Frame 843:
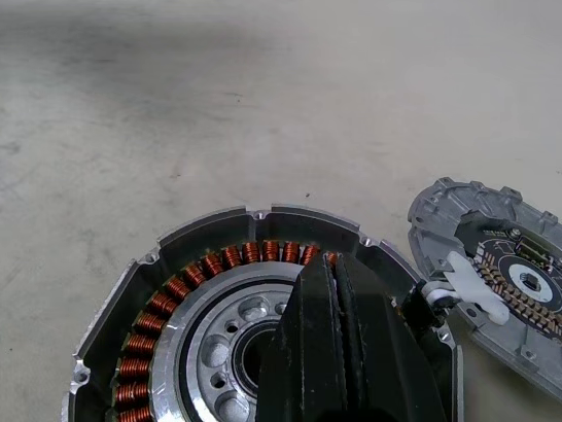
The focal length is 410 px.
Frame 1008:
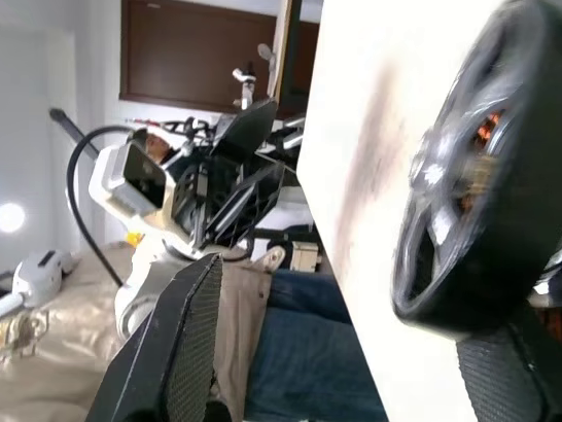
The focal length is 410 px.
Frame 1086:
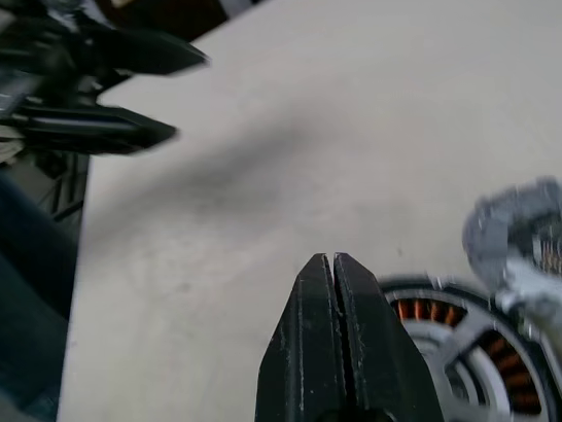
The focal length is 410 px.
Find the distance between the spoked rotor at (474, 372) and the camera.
120 millimeters

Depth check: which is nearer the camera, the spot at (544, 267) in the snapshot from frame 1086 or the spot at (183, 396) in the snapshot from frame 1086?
The spot at (544, 267) in the snapshot from frame 1086

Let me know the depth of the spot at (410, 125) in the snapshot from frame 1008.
277 millimeters

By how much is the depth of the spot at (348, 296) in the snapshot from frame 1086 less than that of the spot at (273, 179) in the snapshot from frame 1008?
169 millimeters

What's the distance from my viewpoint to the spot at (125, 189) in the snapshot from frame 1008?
260 millimeters

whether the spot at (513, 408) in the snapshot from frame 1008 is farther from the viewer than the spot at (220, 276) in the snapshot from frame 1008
No

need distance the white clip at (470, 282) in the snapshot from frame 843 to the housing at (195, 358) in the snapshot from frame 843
71 millimeters

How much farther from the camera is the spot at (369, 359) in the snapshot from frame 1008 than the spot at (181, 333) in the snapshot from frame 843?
209 millimeters

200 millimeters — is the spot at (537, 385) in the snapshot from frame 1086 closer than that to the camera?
Yes

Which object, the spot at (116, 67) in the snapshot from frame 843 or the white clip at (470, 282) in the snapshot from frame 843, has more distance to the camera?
The spot at (116, 67) in the snapshot from frame 843

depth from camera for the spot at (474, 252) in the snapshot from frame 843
123 millimeters

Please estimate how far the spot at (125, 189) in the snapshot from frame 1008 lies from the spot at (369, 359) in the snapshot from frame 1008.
212 millimeters

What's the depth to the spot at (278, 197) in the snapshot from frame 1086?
259 millimeters

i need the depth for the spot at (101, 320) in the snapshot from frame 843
103 millimeters

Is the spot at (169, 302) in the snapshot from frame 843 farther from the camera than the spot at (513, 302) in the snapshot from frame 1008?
Yes

